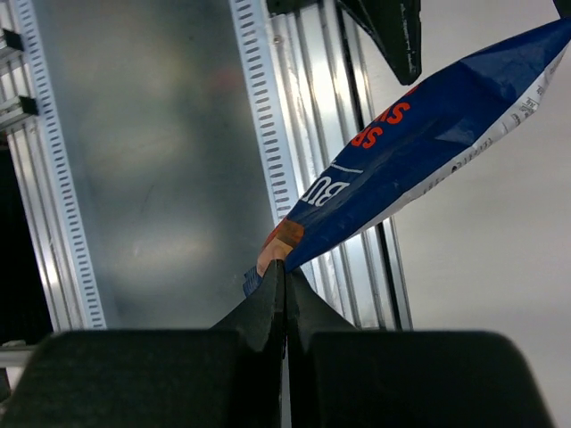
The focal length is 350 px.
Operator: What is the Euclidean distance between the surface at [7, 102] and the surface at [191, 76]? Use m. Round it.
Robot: roughly 0.33 m
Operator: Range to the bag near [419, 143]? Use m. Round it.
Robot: roughly 0.15 m
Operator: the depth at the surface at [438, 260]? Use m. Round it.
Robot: roughly 0.41 m
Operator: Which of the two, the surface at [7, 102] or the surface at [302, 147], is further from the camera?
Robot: the surface at [7, 102]
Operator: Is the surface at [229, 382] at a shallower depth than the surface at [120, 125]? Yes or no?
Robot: yes
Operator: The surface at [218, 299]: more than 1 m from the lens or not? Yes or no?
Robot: no
